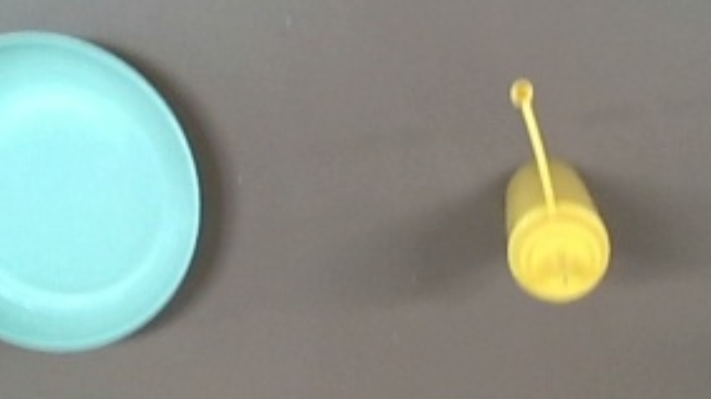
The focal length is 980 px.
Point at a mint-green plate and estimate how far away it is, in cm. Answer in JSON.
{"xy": [43, 171], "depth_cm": 61.8}
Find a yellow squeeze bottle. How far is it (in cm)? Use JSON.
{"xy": [556, 229], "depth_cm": 44.5}
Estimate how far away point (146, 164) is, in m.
0.608
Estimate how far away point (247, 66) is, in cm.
59.4
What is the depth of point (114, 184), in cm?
61.4
